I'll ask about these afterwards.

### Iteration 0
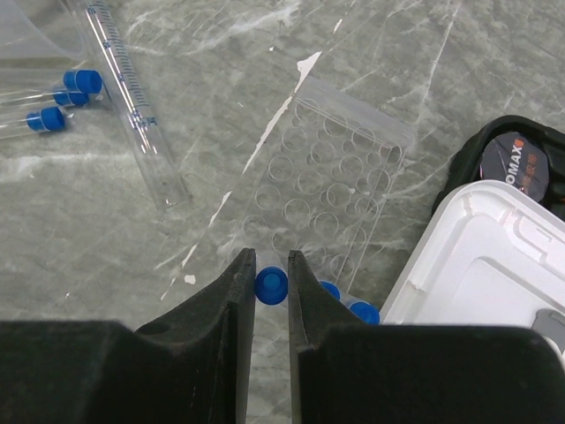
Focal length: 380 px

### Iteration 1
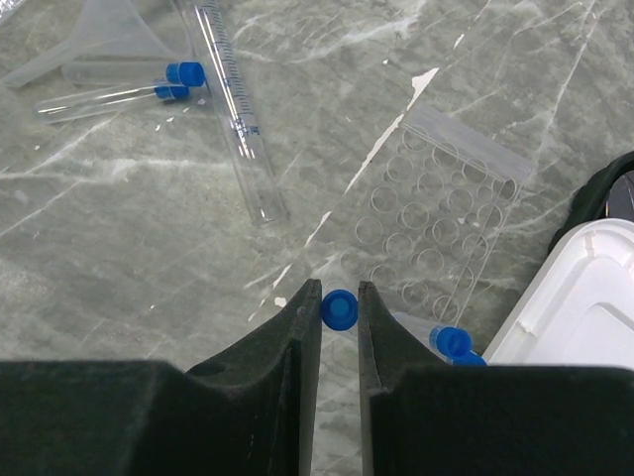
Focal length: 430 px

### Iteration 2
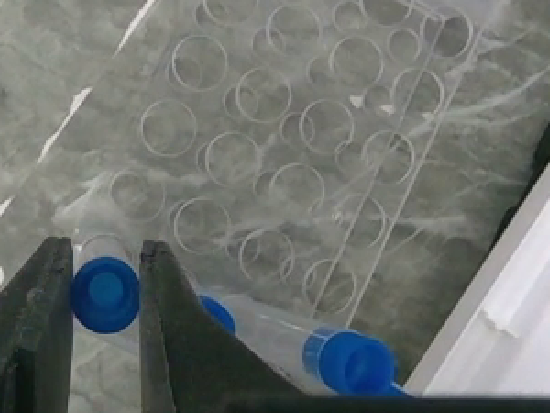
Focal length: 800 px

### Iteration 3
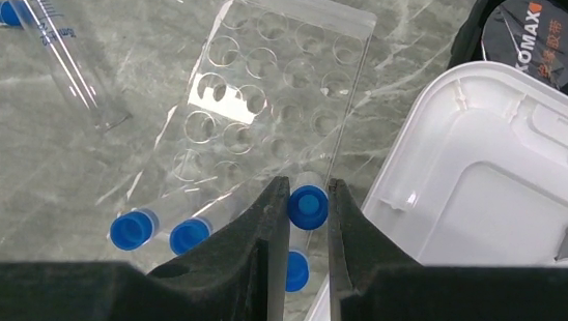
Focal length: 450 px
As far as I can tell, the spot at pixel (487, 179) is 8.0 inches from the camera.
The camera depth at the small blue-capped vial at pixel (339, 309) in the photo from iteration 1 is 5.4 inches.
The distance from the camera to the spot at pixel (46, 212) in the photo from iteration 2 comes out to 8.9 inches.
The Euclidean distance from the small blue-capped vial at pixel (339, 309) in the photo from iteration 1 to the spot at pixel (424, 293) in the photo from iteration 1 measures 5.4 inches.
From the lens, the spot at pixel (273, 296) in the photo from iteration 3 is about 3.8 inches away.
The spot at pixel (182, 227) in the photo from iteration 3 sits 6.4 inches from the camera.
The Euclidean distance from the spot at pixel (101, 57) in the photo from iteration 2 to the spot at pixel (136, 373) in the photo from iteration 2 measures 3.7 inches.
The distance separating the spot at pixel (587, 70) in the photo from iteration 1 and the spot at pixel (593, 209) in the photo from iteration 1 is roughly 4.1 inches.
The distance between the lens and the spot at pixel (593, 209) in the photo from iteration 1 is 9.3 inches.
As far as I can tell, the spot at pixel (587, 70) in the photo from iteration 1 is 10.7 inches from the camera.
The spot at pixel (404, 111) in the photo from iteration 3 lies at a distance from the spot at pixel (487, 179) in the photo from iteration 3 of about 2.4 inches.
